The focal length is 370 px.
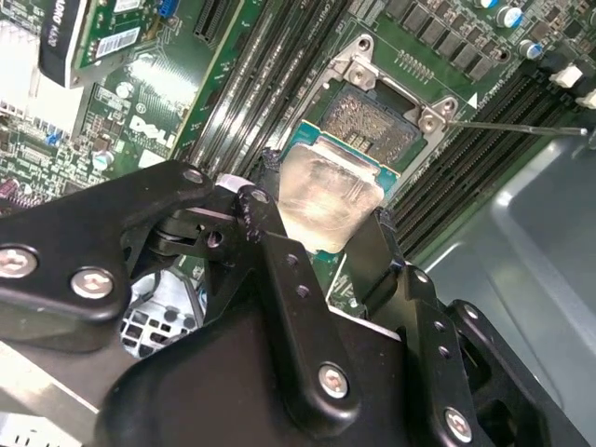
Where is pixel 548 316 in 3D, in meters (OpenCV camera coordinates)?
(0.114, 0.043, 0.165)

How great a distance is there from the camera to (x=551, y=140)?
204mm

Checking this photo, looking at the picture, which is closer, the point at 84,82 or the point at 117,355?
the point at 117,355

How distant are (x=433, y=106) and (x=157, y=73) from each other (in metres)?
0.143

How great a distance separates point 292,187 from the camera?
0.468 ft

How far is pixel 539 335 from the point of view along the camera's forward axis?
0.165 meters

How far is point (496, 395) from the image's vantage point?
93mm

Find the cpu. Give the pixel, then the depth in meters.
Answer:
[328, 191], 0.143 meters

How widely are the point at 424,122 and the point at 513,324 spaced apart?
0.361 ft

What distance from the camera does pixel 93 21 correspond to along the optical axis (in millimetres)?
112

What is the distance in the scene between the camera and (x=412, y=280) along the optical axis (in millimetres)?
115

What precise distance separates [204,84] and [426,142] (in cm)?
12.1

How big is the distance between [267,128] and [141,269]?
0.127 m

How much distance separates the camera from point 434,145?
204 millimetres

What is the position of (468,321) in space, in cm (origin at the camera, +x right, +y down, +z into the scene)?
(5.1, 2.9, 10.8)

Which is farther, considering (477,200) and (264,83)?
(477,200)

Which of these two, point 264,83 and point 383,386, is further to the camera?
point 264,83

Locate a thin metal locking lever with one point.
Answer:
(512,126)

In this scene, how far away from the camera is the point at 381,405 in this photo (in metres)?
0.071
